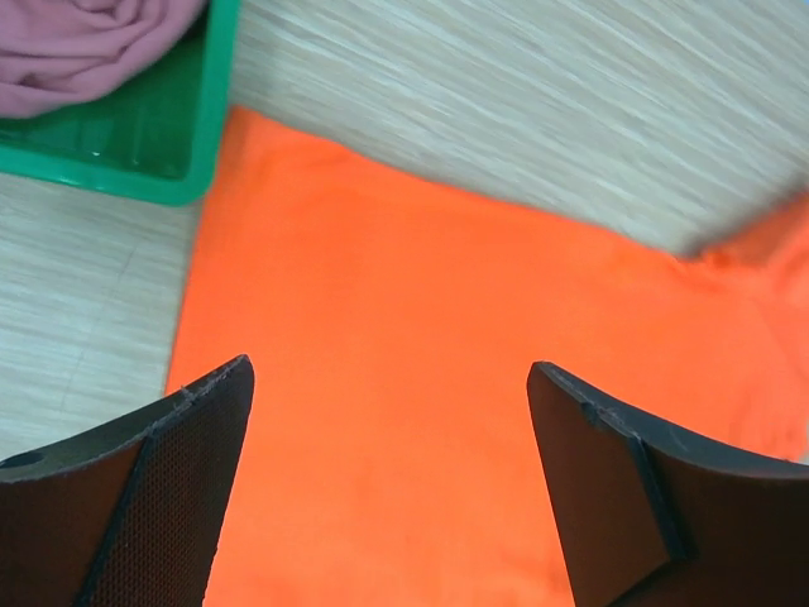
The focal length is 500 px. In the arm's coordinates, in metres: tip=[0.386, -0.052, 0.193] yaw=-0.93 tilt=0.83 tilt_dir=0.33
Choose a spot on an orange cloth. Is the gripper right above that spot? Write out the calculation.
Orange cloth: at (392, 300)
Going straight down, the gripper lands at: (309, 307)
Offset right in the picture ≈ 0.055 m
Offset up in the picture ≈ 0.002 m
Picture right, in the arm's axes = (cos(yaw), sin(yaw)) = (cos(-0.93), sin(-0.93)) = (0.598, -0.802)
Picture up, in the arm's axes = (-sin(yaw), cos(yaw)) = (0.802, 0.598)
Move = offset right × picture right + offset up × picture up = 0.055 × (0.598, -0.802) + 0.002 × (0.802, 0.598) = (0.034, -0.043) m
Goal = tip + move = (0.386, -0.052) + (0.034, -0.043) = (0.420, -0.095) m
Length of the move = √(0.034² + (-0.043)²) = 0.055 m
Lined up (within 0.02 m)? 0.055 ≥ 0.02, so no
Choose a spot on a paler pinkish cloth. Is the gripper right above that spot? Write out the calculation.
Paler pinkish cloth: at (68, 51)
Going straight down, the gripper lands at: (309, 307)
Offset right in the picture ≈ -0.119 m
Offset up in the picture ≈ 0.133 m
Picture right, in the arm's axes = (cos(yaw), sin(yaw)) = (cos(-0.93), sin(-0.93)) = (0.598, -0.802)
Picture up, in the arm's axes = (-sin(yaw), cos(yaw)) = (0.802, 0.598)
Move = offset right × picture right + offset up × picture up = -0.119 × (0.598, -0.802) + 0.133 × (0.802, 0.598) = (0.036, 0.175) m
Goal = tip + move = (0.386, -0.052) + (0.036, 0.175) = (0.422, 0.123) m
Length of the move = √(0.036² + 0.175²) = 0.179 m
Lined up (within 0.02 m)? 0.179 ≥ 0.02, so no
